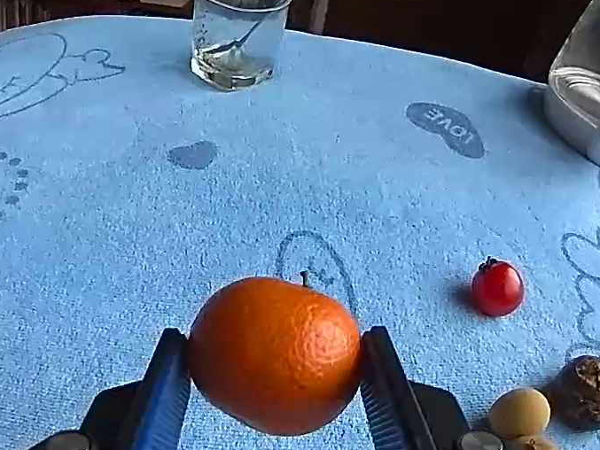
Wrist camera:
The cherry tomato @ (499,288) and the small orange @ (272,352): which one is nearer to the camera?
The small orange.

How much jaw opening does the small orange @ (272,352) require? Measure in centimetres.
Approx. 3.6 cm.

